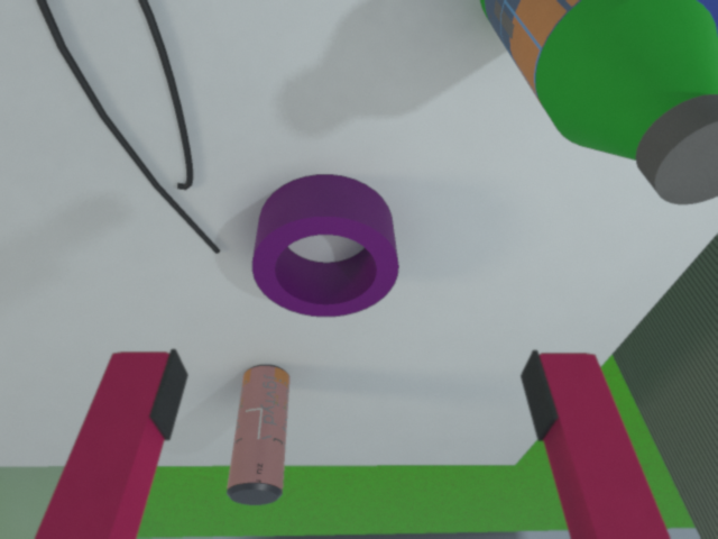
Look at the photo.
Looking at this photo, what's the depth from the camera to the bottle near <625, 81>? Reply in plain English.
The bottle near <625, 81> is at a depth of 15.1 centimetres.

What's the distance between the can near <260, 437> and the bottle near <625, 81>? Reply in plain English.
From the can near <260, 437> to the bottle near <625, 81> it is 42.9 centimetres.

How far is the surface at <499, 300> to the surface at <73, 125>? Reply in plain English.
The surface at <73, 125> lies at a distance from the surface at <499, 300> of about 38.1 centimetres.

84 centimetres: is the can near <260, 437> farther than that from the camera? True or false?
False.

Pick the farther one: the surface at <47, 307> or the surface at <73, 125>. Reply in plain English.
Looking at the surface at <47, 307> and the surface at <73, 125>, the one further back is the surface at <47, 307>.

